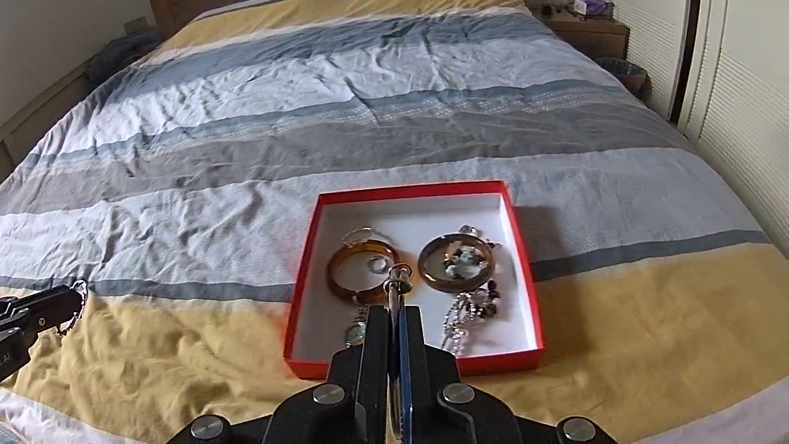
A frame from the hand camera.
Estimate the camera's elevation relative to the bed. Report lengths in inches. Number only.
11.3
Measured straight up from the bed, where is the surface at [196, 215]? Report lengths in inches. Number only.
0.0
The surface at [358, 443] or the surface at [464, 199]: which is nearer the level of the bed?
surface at [464, 199]
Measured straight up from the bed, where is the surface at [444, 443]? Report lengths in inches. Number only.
8.2
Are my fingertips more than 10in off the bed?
No.
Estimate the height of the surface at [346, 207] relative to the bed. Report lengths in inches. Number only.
0.6
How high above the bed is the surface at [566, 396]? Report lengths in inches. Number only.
0.0
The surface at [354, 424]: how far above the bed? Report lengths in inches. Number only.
8.2
